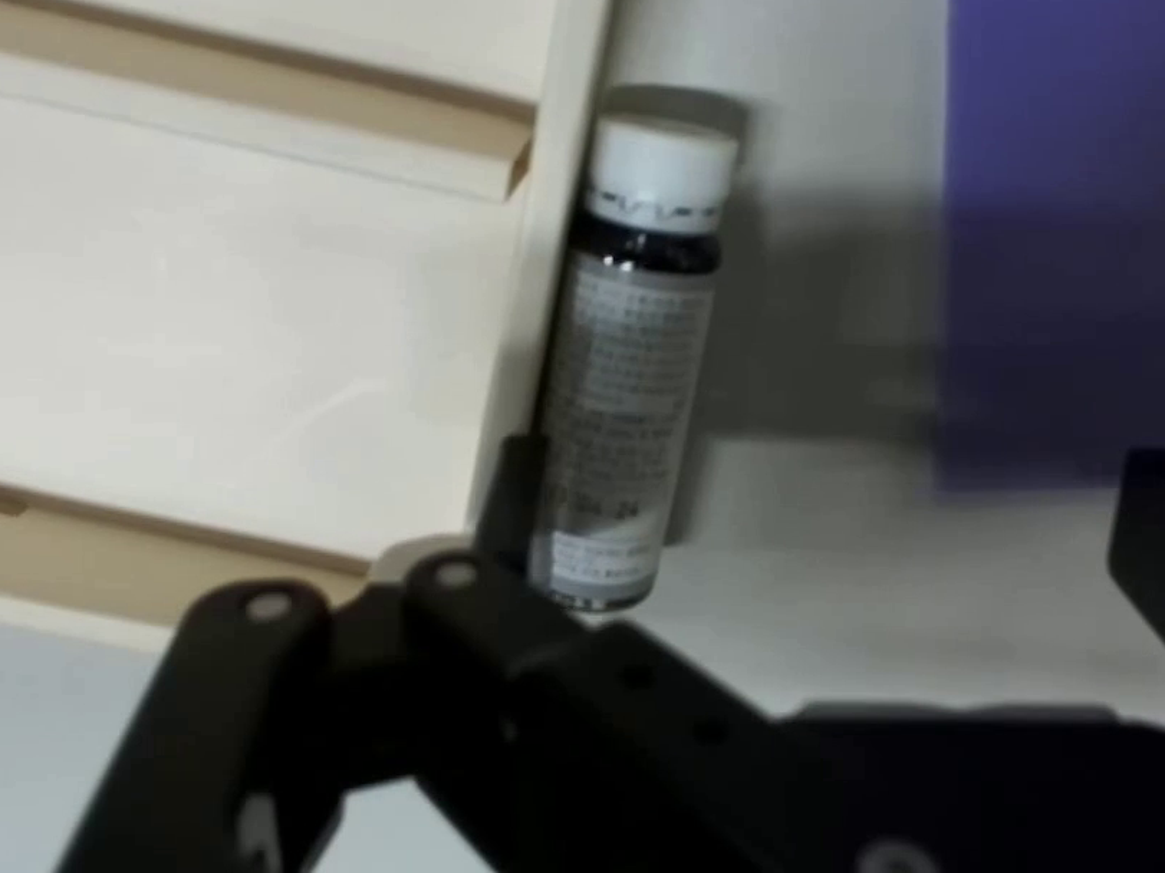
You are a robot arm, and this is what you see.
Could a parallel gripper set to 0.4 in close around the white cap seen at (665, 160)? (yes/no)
no
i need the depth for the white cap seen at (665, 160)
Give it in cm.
~15.0 cm
